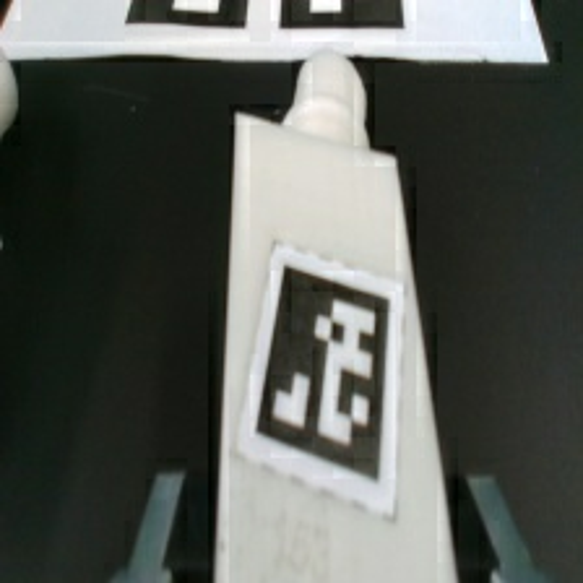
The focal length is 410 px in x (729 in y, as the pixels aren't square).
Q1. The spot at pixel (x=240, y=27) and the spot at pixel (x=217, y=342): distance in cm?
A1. 8.2cm

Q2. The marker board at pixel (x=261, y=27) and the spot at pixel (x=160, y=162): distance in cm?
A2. 5.2cm

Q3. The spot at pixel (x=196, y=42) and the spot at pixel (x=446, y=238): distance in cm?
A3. 10.1cm

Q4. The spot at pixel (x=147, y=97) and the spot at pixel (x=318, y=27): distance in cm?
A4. 6.6cm

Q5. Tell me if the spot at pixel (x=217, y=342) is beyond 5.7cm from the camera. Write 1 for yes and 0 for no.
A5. 1

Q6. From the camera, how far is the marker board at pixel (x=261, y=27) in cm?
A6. 16.1cm

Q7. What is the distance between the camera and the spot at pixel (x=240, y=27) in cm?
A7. 16.2cm

